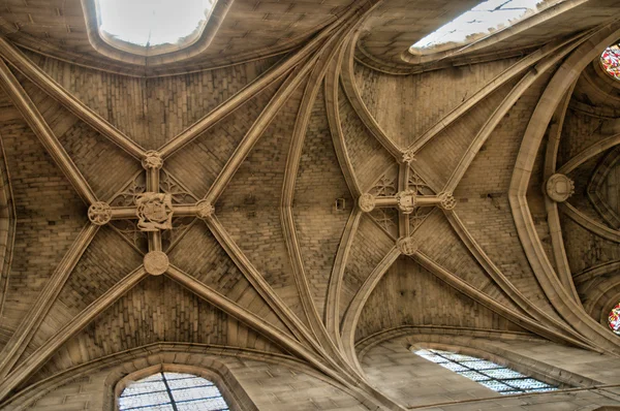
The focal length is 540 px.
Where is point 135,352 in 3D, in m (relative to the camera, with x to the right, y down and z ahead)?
(-4.02, 3.40, 12.41)

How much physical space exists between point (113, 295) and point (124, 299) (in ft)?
1.63

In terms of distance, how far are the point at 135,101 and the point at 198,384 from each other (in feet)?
20.7

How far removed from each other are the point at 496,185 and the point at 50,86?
472 inches

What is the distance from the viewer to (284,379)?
11156 millimetres

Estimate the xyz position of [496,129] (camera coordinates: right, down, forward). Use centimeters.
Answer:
(515, -210, 1487)

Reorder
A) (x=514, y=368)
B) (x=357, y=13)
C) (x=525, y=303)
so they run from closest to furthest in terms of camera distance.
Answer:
1. (x=357, y=13)
2. (x=514, y=368)
3. (x=525, y=303)

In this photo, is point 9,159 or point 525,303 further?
point 525,303

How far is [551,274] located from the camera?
1512 centimetres

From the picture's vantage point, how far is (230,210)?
13.8 meters

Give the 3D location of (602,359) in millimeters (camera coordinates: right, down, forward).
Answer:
(6649, 3506, 12219)

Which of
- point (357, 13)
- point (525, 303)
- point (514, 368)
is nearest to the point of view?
point (357, 13)

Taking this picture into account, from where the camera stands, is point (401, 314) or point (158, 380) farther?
point (401, 314)

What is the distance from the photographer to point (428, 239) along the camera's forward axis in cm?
1519

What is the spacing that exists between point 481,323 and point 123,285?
9.40m

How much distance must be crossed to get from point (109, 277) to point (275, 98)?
574 cm

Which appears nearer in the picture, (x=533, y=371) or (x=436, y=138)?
(x=533, y=371)

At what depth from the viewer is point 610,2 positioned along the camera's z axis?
11180 mm

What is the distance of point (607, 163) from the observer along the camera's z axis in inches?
642

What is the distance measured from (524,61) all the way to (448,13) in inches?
148

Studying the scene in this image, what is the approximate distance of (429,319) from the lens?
1502 centimetres

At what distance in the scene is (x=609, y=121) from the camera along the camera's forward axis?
1566cm

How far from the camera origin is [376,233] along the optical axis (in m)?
14.8
